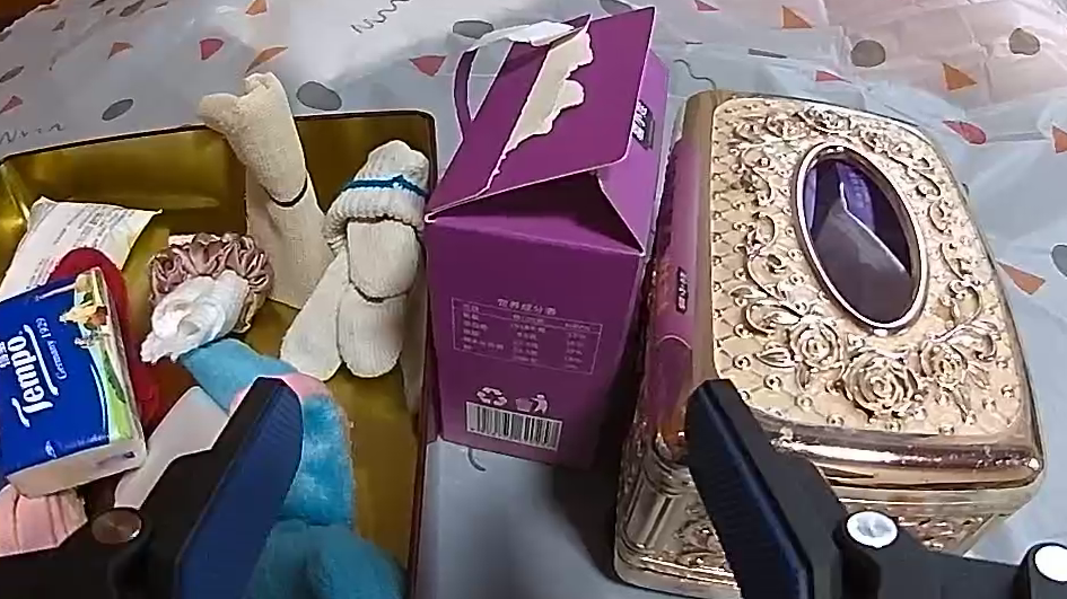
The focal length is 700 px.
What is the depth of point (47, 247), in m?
0.297
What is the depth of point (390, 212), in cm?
29.3
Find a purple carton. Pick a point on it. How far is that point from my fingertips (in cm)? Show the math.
Where the fingertips would meet: at (497, 391), depth ≈ 12.9 cm
Purple carton: at (535, 219), depth ≈ 18.3 cm
Forward = object depth − fingertip depth = 18.3 − 12.9 = 5.4 cm
Right of the fingertips ≈ 1.0 cm
Down from the fingertips ≈ -3.2 cm
Total distance = √(forward² + right² + down²) = √(5.4² + 1.0² + (-3.2)²) = 6.4 cm
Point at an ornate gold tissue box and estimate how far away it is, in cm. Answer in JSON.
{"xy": [823, 275], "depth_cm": 18.2}
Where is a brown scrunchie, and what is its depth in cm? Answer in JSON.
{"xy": [215, 255], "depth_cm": 27.2}
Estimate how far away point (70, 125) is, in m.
0.469
